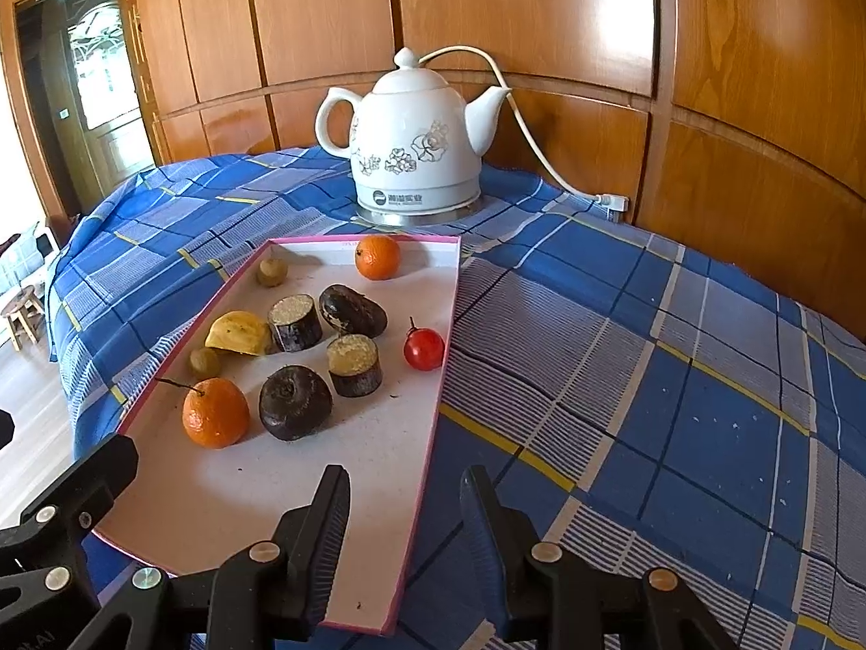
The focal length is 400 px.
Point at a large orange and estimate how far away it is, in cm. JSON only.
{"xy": [216, 415], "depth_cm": 20.3}
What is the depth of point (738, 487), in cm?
17.6
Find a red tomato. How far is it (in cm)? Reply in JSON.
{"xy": [425, 347], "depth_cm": 24.0}
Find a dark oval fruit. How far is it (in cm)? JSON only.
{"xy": [295, 403], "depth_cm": 21.1}
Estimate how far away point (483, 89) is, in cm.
44.2
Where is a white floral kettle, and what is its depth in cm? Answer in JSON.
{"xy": [418, 145], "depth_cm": 35.1}
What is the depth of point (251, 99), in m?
0.72
